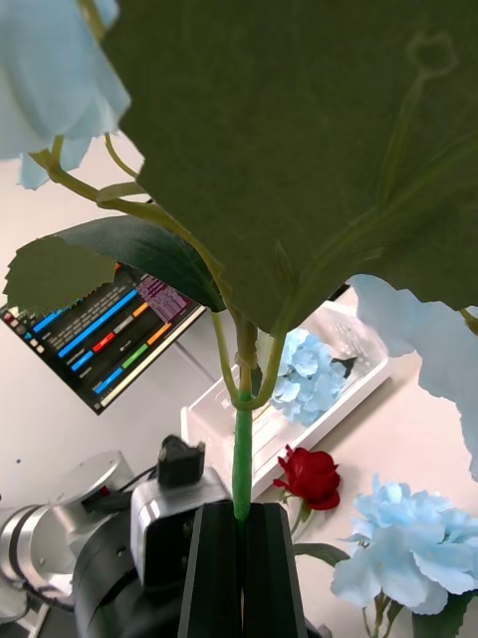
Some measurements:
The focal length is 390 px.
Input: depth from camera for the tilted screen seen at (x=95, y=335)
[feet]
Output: 6.0
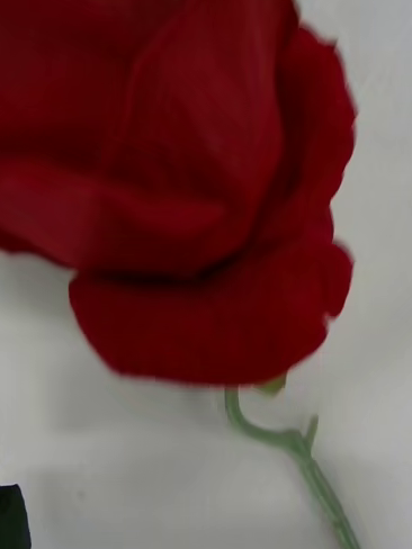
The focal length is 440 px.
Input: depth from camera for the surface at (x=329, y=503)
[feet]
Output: 0.5
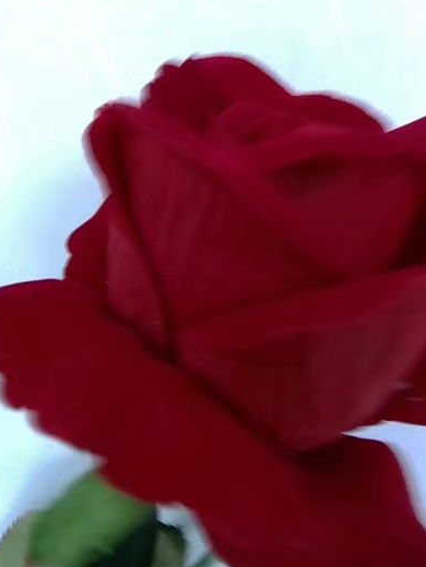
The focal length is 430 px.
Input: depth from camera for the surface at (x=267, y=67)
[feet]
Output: 0.3
